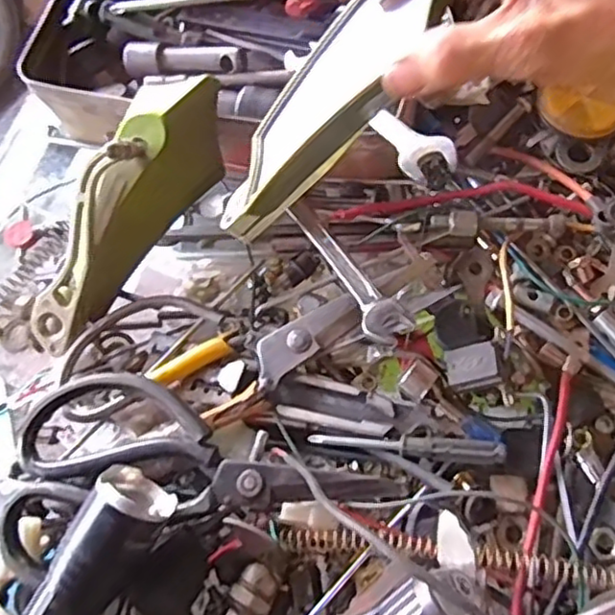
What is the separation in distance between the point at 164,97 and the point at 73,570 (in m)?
0.229

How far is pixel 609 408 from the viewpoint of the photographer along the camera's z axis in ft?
1.066

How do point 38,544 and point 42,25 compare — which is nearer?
point 38,544

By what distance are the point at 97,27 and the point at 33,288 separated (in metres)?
0.173

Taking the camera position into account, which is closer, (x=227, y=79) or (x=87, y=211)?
(x=87, y=211)

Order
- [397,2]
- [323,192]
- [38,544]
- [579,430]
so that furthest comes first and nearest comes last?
[323,192]
[38,544]
[579,430]
[397,2]

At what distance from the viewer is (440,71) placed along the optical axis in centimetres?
24.0

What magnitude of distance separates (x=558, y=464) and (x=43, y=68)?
1.244ft

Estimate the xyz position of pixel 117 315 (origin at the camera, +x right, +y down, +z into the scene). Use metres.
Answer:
(-0.100, 0.002, 0.383)

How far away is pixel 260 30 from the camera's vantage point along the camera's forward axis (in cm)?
41.8

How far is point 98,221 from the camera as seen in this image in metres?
0.366

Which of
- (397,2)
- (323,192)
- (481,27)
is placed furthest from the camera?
(323,192)

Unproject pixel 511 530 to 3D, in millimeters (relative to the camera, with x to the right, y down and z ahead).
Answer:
(101, 107, 319)

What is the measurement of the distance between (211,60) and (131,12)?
2.49 inches

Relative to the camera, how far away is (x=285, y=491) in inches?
12.71

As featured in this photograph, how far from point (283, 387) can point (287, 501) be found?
0.193 ft

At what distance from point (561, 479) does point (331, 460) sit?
0.378 ft

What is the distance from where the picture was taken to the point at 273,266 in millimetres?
390

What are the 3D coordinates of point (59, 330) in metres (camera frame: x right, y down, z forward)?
(-0.129, 0.010, 0.382)

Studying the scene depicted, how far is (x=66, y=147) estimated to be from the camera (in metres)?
0.465

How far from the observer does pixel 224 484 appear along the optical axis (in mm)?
328

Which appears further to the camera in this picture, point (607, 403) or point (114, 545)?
point (607, 403)

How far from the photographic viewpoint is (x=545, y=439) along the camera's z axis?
1.058 feet
